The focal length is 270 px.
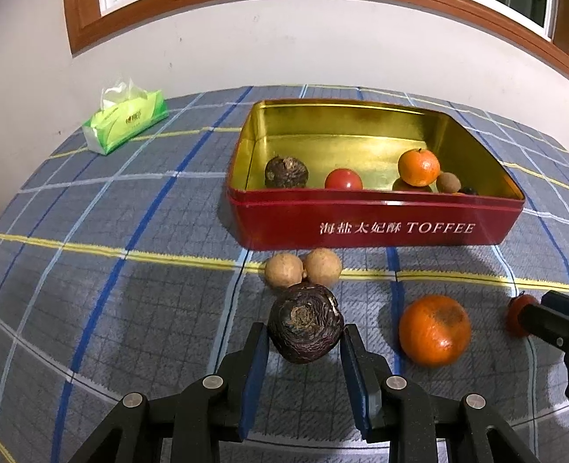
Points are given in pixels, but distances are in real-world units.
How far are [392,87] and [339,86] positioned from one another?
0.624 feet

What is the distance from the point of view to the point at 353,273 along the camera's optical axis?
0.17 m

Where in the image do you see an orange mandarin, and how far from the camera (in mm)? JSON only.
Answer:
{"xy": [419, 167], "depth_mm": 220}

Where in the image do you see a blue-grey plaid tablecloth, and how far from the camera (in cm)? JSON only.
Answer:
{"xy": [81, 297], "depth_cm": 17.1}

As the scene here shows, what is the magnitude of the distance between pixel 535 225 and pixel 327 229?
0.810 feet

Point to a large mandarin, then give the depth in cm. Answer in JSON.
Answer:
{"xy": [434, 330], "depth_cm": 11.4}

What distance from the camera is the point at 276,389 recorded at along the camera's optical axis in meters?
0.13

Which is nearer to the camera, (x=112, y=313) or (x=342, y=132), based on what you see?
(x=112, y=313)

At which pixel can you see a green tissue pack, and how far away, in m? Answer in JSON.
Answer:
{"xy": [125, 121], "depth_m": 0.347}

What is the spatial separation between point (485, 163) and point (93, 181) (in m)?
0.46

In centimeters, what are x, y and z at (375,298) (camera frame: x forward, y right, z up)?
(15.9, 5.6, -4.1)

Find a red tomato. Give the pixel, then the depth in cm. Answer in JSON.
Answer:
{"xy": [343, 180], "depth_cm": 20.6}

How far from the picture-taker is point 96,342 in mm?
144

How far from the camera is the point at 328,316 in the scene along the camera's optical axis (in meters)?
0.11

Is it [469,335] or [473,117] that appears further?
[473,117]

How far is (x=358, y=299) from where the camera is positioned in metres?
0.16

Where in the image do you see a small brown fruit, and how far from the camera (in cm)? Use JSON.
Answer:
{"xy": [448, 182], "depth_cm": 21.5}

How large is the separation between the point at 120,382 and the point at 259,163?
0.23 metres

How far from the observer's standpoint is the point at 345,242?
0.610ft

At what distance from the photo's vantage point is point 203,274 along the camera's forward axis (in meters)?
0.18

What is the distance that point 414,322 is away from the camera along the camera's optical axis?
0.12 m

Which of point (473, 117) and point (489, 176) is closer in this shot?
point (489, 176)

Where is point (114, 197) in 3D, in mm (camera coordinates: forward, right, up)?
(261, -191, 43)
